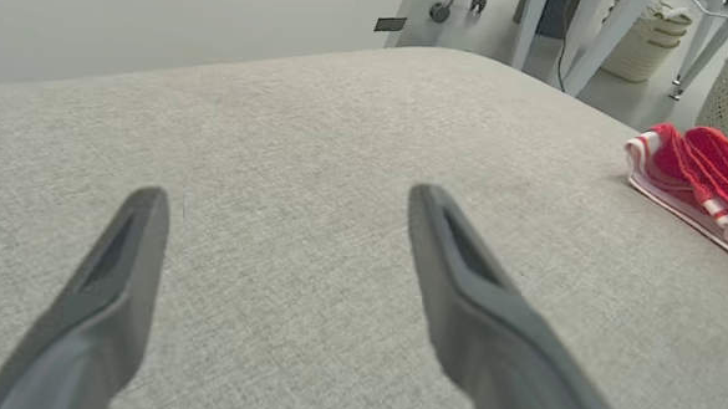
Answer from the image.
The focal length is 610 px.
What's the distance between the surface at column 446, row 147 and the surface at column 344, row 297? 16.9cm
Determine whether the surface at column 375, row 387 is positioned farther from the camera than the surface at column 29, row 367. yes
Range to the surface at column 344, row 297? 22.3cm
